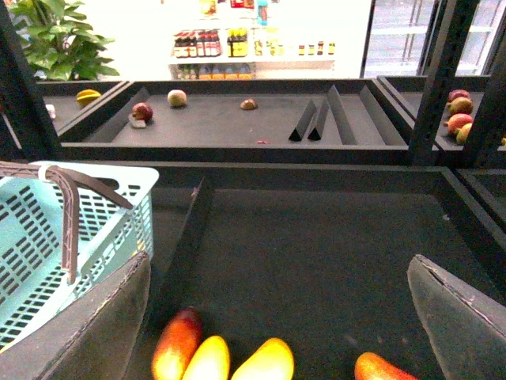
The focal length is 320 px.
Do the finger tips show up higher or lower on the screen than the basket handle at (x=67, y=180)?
Lower.
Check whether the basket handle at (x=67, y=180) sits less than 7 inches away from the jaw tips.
Nope.
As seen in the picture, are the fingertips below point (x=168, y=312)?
Nope.
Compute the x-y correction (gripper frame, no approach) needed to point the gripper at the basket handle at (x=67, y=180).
Left 9.1 inches; down 4.1 inches.
